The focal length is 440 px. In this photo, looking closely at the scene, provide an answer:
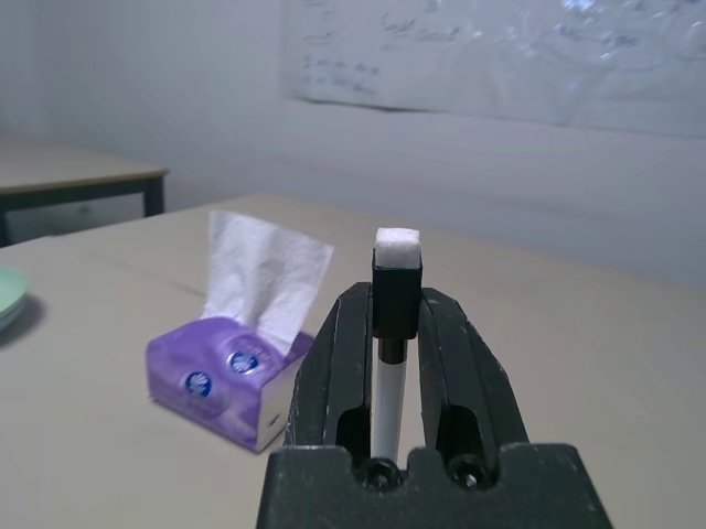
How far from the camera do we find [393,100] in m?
1.424

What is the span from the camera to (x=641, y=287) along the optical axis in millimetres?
811

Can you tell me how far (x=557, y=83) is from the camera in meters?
1.205

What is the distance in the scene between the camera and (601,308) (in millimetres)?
699

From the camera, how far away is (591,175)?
3.992 feet

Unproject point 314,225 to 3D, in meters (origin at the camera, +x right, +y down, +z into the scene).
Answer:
(-0.074, -0.084, 1.001)

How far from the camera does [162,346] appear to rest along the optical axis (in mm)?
365

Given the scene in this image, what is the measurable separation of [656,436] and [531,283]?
38.7 cm

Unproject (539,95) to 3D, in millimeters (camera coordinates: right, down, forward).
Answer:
(546, -473, 1229)

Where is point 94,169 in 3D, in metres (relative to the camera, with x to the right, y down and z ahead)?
(-0.782, -0.287, 1.340)

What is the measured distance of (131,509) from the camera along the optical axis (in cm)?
28.7

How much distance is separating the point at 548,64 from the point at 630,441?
3.663 ft

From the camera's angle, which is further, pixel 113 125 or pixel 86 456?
pixel 113 125

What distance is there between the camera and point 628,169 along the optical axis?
117.5 centimetres

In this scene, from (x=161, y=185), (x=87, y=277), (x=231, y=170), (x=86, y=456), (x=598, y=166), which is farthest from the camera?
(x=231, y=170)

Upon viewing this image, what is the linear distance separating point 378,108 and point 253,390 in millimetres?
1292

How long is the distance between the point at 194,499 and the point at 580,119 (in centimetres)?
129.9

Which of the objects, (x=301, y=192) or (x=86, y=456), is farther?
(x=301, y=192)

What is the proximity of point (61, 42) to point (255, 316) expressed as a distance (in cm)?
241.2

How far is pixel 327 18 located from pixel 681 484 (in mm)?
1524

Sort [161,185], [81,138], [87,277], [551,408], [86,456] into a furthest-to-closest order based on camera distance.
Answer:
[81,138] → [161,185] → [87,277] → [551,408] → [86,456]

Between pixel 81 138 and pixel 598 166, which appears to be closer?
pixel 598 166

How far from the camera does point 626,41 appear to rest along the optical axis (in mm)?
1122
